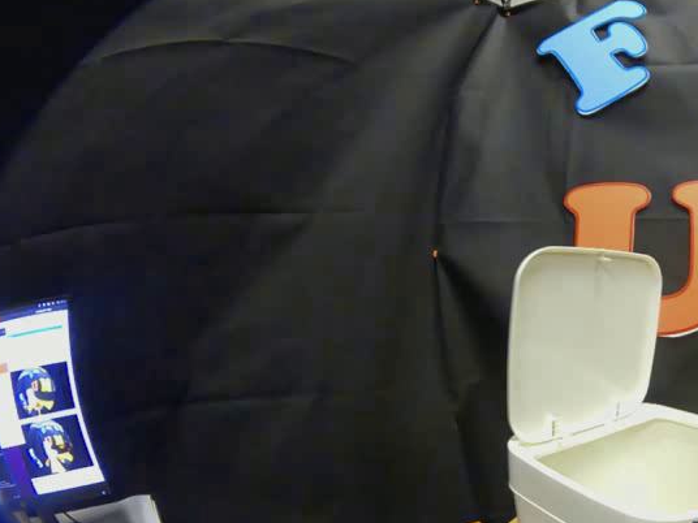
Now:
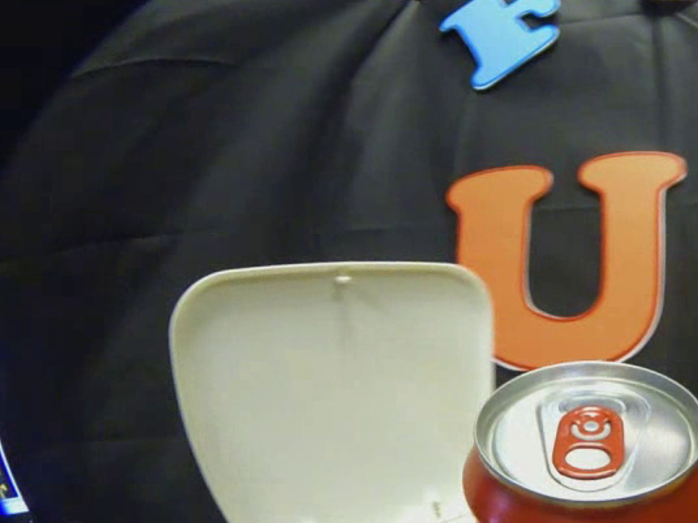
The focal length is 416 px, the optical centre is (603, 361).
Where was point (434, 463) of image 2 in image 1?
[625, 378]
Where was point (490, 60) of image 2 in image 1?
[591, 90]
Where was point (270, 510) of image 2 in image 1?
[533, 408]
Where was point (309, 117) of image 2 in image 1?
[424, 120]
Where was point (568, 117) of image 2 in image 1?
[657, 145]
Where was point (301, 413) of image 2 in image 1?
[571, 335]
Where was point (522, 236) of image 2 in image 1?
[629, 235]
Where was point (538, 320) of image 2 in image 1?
hidden
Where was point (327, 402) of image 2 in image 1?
[584, 330]
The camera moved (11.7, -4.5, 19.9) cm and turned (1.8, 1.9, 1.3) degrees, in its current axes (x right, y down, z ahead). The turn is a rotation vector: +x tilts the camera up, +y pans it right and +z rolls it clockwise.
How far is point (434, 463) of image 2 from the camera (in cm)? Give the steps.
Match in image 1: (625, 378)
Lens distortion: too large to triangulate
Depth: about 24.9 cm
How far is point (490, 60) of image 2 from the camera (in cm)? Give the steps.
Match in image 1: (591, 90)
Lens distortion: too large to triangulate
Depth: about 48.7 cm
